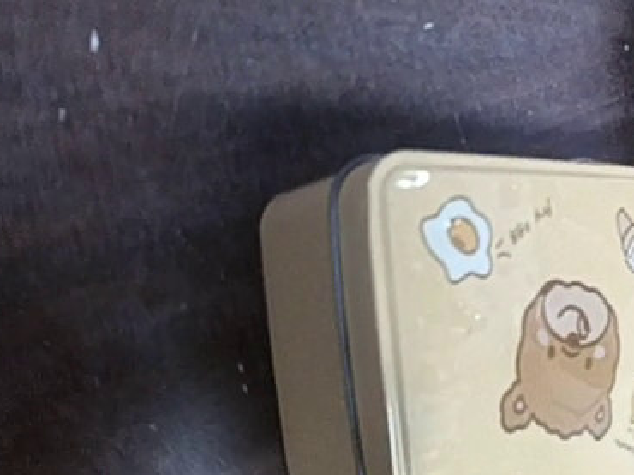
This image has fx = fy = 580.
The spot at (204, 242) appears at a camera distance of 150 millimeters.
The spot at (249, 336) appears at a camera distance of 154 millimeters.
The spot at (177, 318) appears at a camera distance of 144 millimeters.
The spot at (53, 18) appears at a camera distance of 133 millimeters.
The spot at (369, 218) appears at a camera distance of 115 millimeters.
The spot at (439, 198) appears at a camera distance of 125 millimeters.
